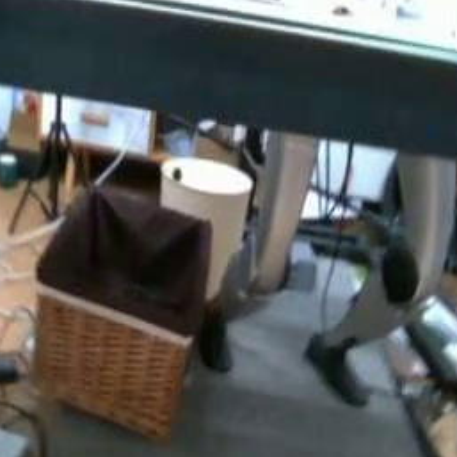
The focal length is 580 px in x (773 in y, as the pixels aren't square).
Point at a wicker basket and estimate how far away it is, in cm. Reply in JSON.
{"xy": [109, 363], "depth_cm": 110.4}
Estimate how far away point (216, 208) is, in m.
1.441
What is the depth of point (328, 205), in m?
2.300
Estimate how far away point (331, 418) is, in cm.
125.6
